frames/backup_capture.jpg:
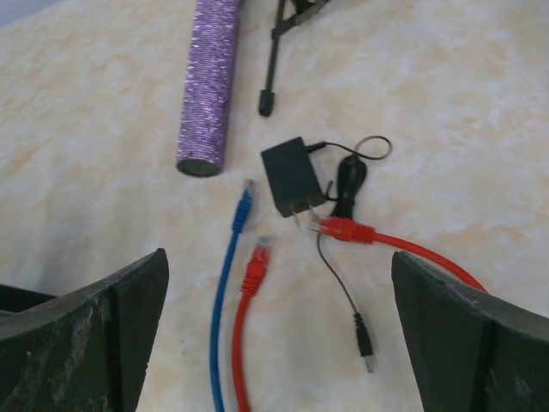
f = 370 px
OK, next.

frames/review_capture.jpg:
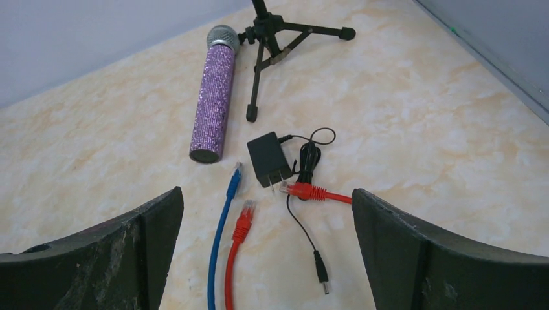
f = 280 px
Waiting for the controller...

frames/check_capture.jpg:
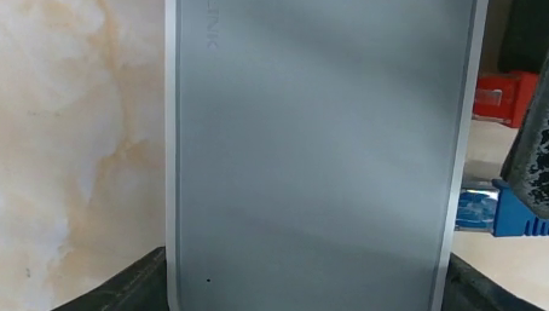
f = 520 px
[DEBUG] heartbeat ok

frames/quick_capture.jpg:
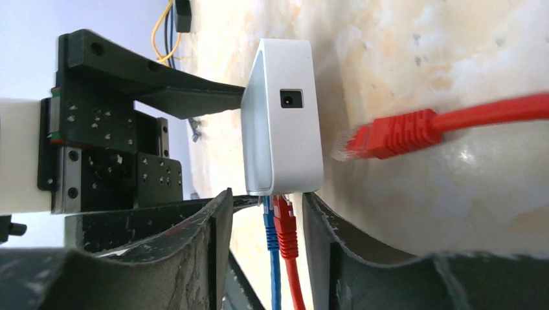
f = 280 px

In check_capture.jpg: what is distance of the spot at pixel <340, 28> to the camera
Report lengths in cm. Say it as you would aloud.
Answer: eleven centimetres
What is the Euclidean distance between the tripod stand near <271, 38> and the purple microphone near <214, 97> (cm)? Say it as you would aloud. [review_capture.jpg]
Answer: eleven centimetres
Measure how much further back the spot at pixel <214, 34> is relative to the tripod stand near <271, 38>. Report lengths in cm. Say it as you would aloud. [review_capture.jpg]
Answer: six centimetres
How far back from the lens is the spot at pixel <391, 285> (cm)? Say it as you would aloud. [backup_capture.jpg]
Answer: twenty-four centimetres
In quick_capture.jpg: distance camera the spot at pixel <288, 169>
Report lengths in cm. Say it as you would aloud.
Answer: twelve centimetres
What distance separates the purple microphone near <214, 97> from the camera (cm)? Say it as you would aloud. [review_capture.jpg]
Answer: thirty-six centimetres
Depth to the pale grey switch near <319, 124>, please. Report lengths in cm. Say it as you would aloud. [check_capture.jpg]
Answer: twelve centimetres
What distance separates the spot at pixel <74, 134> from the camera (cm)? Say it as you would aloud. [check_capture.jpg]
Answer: fifteen centimetres
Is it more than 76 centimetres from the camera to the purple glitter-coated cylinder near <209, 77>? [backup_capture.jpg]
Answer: no
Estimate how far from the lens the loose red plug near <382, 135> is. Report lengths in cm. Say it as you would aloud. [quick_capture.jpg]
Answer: ten centimetres
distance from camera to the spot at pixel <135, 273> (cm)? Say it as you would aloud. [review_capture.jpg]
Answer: ten centimetres
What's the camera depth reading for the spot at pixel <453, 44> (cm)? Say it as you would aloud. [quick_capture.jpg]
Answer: eight centimetres
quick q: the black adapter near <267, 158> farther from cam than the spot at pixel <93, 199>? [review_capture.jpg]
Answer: no
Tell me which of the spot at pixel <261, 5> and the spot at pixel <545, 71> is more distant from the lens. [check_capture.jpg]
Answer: the spot at pixel <261, 5>
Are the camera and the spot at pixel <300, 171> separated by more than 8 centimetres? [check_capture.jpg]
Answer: yes
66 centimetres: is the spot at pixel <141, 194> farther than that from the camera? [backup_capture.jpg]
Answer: no
